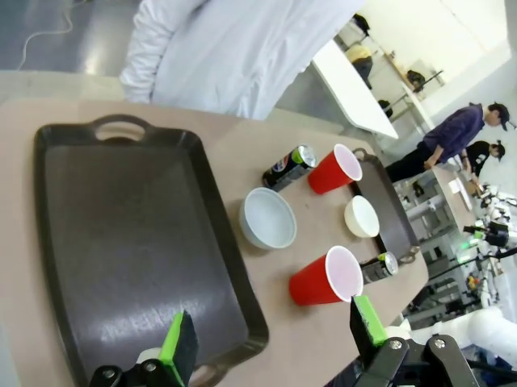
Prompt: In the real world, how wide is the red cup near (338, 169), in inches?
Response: about 3.1 in

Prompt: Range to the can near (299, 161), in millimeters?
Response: about 527 mm

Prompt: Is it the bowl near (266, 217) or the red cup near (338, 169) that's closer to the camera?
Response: the bowl

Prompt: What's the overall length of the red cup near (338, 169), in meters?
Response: about 0.128 m

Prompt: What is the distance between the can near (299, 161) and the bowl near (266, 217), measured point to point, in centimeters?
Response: about 11.9 cm

